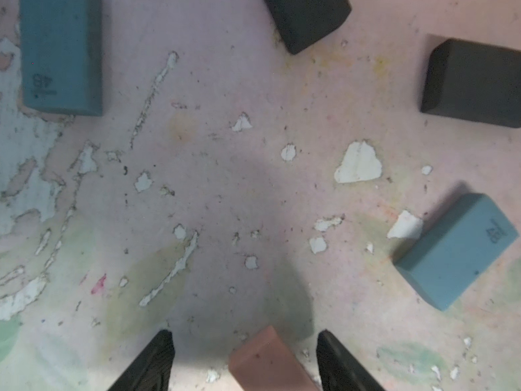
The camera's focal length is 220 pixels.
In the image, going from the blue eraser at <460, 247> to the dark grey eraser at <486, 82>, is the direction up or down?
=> up
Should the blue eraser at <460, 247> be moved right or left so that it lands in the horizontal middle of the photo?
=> left
